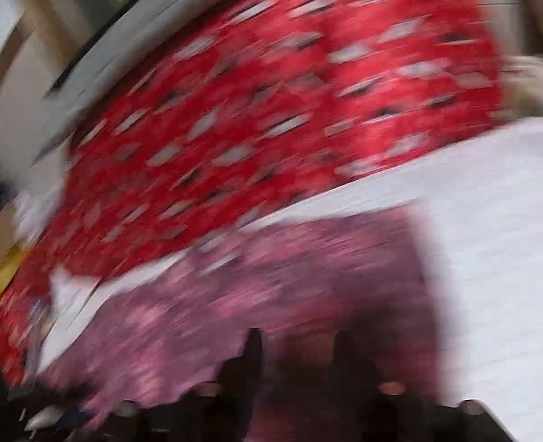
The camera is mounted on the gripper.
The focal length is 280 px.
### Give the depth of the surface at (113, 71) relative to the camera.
311 mm

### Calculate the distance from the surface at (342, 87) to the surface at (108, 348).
450 mm

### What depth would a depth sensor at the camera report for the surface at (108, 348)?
291 mm

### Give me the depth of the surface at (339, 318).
175 mm

